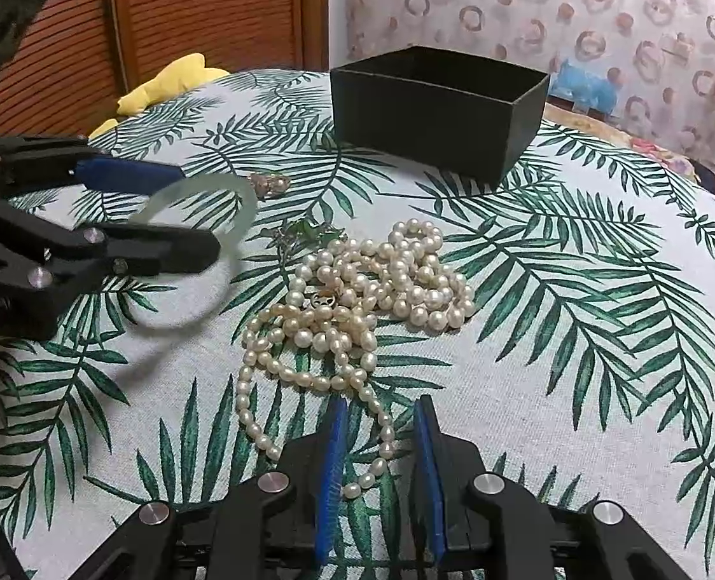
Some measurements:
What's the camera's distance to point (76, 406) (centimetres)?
Depth: 13 cm.

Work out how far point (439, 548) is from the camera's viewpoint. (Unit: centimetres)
It's about 6 cm away.

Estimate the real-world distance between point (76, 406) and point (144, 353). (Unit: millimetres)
I get 41 mm.

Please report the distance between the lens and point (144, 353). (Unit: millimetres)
150 mm, roughly.

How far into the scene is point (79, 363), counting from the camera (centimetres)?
Somewhere near 15 cm.

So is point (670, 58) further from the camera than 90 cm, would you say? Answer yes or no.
Yes.

